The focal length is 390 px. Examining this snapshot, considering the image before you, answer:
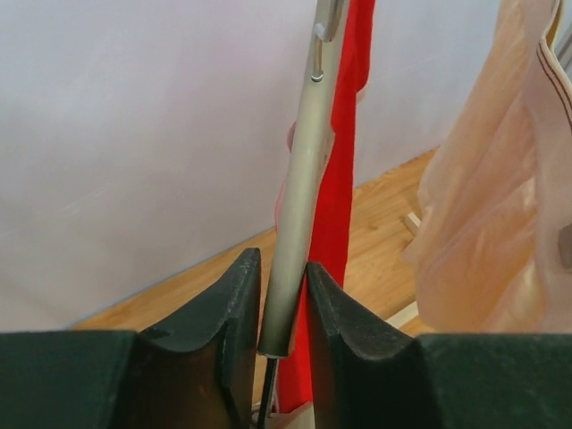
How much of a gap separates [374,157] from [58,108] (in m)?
0.49

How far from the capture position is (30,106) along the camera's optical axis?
0.32 metres

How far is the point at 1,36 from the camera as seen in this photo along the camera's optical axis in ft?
0.91

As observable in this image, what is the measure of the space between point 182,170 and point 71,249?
6.60 inches

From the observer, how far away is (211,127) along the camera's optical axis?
1.439 ft

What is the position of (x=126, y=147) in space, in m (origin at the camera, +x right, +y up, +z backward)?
(-0.165, 0.070, -0.399)

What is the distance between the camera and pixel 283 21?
38.8 cm

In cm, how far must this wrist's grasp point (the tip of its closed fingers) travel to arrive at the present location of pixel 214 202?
40.5

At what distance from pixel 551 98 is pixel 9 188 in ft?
1.44

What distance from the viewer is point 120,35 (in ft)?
1.04

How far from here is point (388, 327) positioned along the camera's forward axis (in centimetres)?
8.3

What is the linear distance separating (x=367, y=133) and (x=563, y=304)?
468 millimetres

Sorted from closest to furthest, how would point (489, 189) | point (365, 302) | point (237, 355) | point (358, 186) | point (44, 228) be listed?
point (237, 355), point (489, 189), point (44, 228), point (365, 302), point (358, 186)

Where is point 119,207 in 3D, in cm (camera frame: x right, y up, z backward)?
(-19.8, 0.8, -45.6)

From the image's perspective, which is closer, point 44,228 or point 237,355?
point 237,355

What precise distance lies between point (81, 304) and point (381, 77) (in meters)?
0.53

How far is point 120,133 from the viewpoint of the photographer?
384mm

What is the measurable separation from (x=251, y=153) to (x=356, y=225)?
0.837 ft

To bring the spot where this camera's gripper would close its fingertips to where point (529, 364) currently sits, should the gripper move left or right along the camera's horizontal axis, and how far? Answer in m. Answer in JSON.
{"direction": "right", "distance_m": 0.022}

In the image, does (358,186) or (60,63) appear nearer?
(60,63)

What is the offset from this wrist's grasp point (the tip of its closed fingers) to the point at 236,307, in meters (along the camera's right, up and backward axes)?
(-0.011, -0.003, 0.054)

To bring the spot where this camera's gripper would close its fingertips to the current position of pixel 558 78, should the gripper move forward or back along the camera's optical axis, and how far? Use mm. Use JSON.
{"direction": "forward", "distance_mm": 54}

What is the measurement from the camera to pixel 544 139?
20.7 cm

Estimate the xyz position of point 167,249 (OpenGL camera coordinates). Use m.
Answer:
(-0.174, -0.052, -0.564)

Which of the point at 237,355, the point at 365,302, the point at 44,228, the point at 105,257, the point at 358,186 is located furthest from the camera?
the point at 358,186

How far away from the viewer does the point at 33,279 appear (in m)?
0.47

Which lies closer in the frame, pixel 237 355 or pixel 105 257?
pixel 237 355
